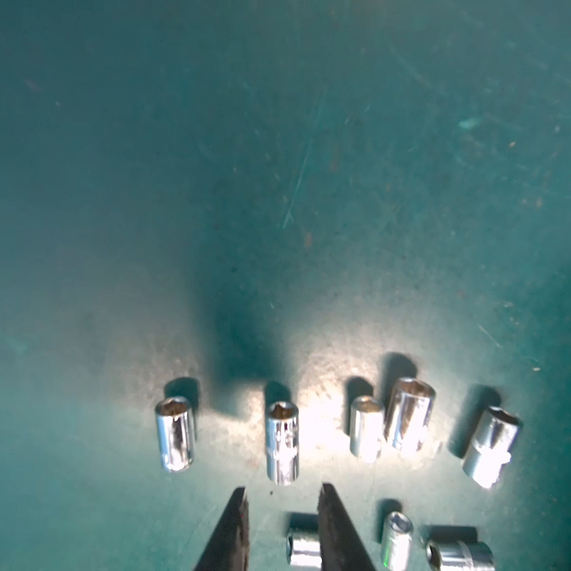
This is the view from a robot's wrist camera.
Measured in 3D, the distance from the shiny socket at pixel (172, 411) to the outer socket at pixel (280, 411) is 4 cm.
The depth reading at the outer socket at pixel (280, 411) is 11 cm.
